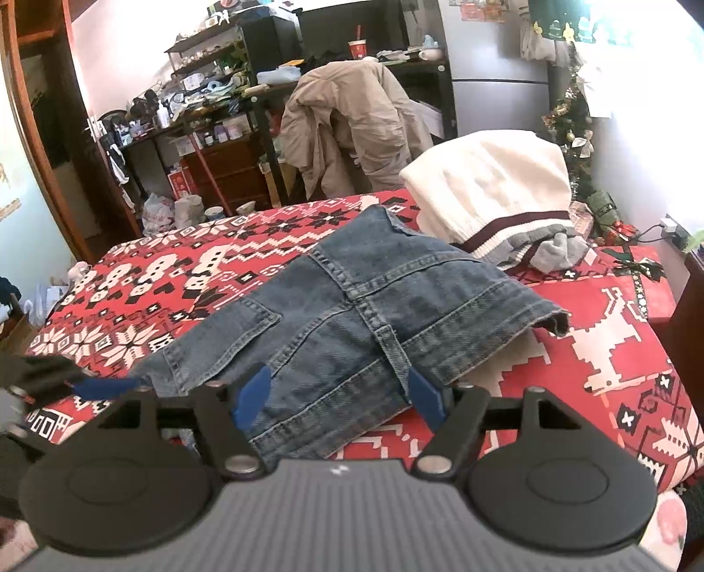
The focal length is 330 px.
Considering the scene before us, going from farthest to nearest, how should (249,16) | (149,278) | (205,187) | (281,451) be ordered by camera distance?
(205,187) → (249,16) → (149,278) → (281,451)

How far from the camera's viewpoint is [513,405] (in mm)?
78

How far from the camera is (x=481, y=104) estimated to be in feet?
4.18

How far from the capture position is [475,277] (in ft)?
0.74

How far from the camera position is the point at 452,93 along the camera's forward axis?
4.169 feet

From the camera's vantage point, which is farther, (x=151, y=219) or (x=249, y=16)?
(x=151, y=219)

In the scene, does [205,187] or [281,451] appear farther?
[205,187]

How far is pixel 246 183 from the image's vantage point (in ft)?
6.15

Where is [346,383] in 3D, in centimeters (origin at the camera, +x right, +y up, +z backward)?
(0.4, -6.6, -22.1)

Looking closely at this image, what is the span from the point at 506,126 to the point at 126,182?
2.45 meters

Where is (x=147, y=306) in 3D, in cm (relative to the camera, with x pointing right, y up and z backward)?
(-30.2, -2.7, -44.4)

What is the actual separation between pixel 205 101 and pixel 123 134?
832 millimetres

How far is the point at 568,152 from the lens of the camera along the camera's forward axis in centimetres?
101.2

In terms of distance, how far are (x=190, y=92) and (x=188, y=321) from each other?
2032 millimetres

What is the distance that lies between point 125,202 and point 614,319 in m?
2.57

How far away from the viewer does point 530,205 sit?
366 mm

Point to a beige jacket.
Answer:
[352,123]

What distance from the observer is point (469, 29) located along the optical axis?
3.403 ft

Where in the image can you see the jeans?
(352, 317)
